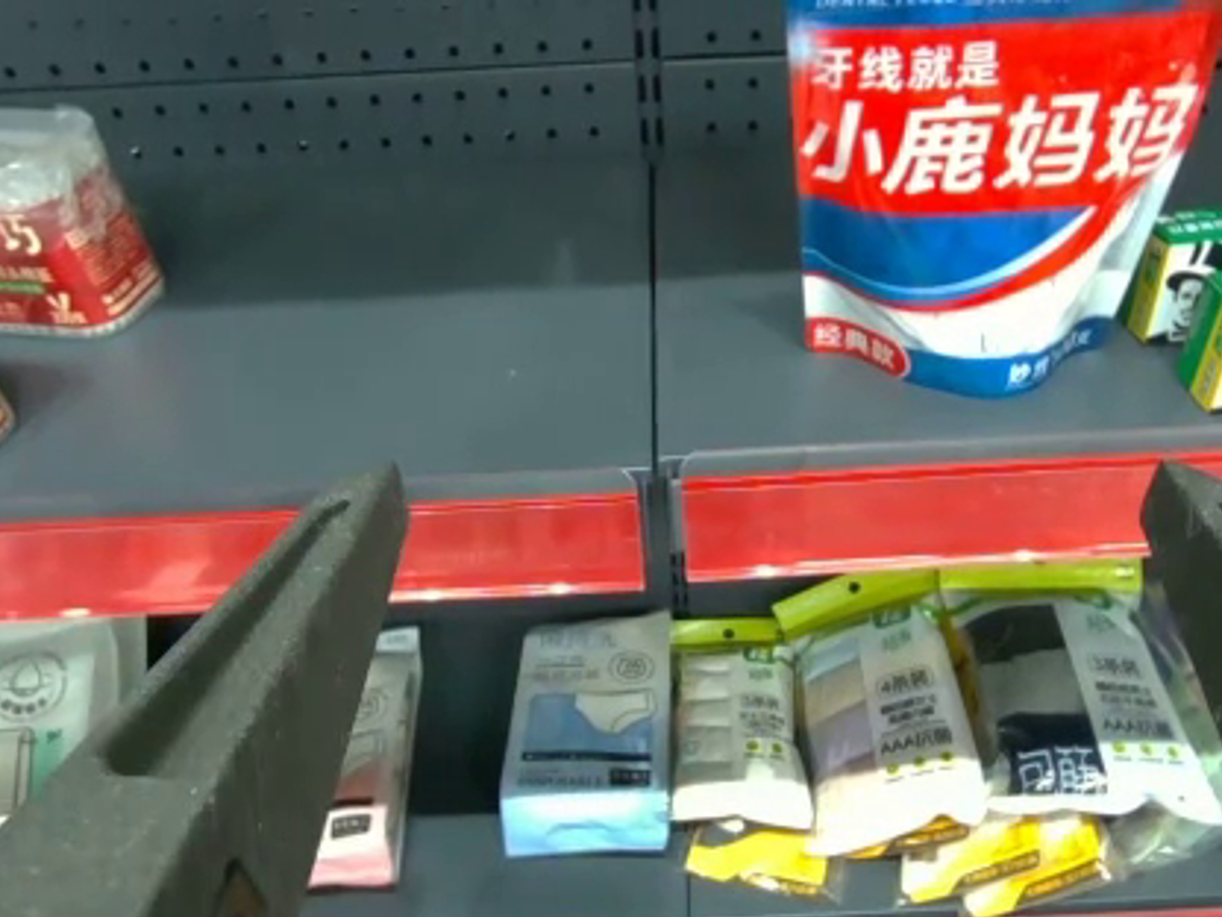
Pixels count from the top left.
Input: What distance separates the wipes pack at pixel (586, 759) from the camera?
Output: Approx. 71.2 centimetres
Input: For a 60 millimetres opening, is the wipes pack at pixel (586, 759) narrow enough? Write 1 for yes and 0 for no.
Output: 0
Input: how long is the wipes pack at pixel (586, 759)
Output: Approx. 17.8 centimetres
